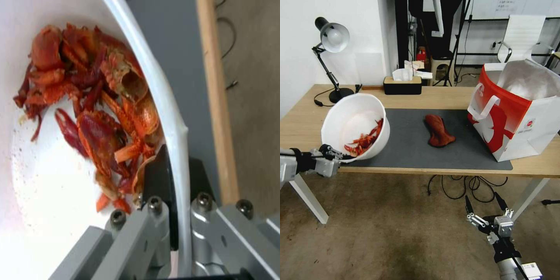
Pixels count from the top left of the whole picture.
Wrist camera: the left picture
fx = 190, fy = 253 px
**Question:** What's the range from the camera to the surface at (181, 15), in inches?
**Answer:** The depth is 11.9in.

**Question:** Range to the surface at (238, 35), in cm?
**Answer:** The surface at (238, 35) sits about 91.3cm away.

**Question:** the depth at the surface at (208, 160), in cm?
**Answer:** About 25.7cm from the camera.

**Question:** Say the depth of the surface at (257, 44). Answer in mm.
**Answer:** The depth is 842mm.

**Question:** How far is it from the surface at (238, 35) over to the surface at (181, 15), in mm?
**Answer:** Roughly 786mm in a straight line.

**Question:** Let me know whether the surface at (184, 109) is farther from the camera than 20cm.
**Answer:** Yes

